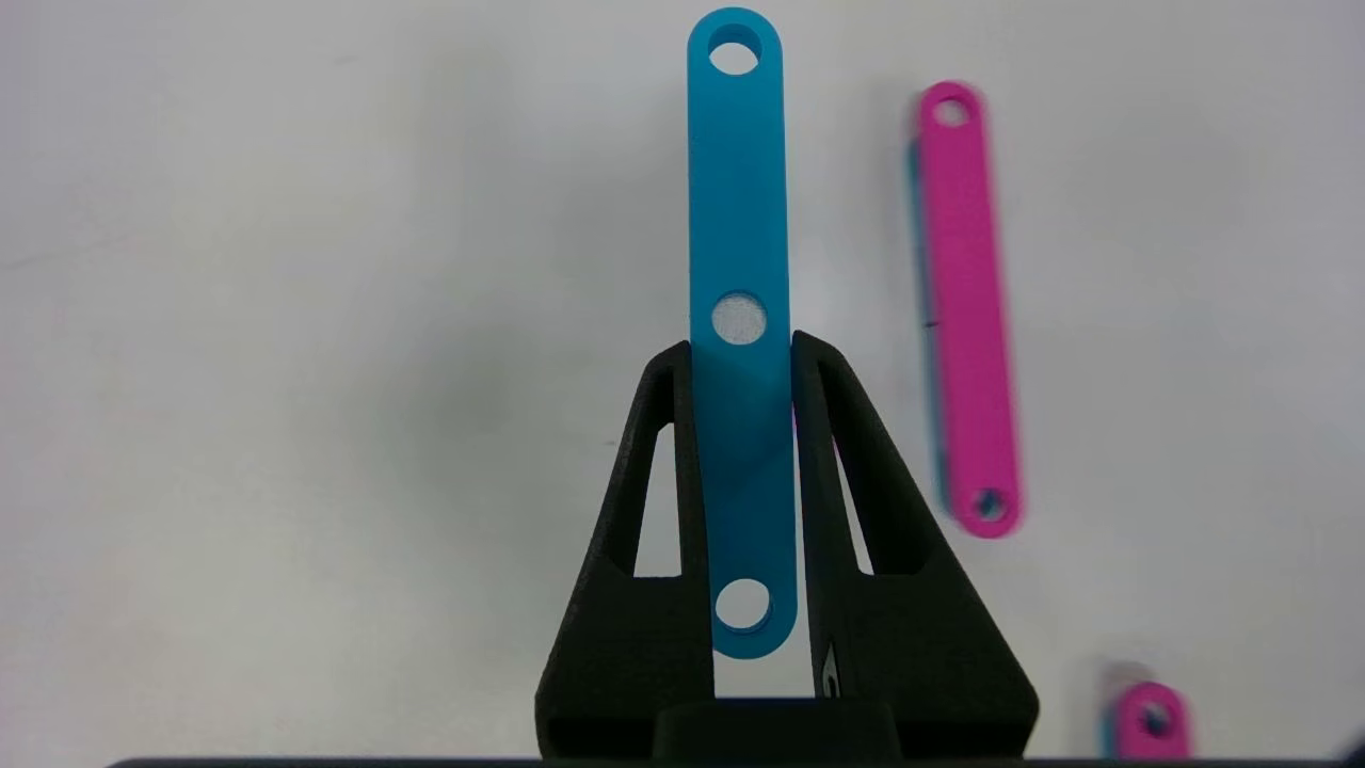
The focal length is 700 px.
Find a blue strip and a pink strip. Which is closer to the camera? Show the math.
Blue strip: at (737, 137), depth ~ 13.3 cm
Pink strip: at (954, 163), depth ~ 19.9 cm
Comparison: 13.3 < 19.9
Closer: blue strip
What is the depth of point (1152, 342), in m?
0.211
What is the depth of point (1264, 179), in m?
0.222
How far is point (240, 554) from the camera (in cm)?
18.1
